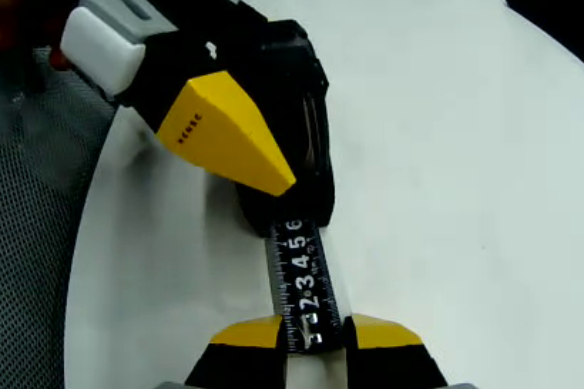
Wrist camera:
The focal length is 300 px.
Prompt: What width must the gripper clear to close on the tape measure at <301, 279>, in mm?
Response: 24 millimetres

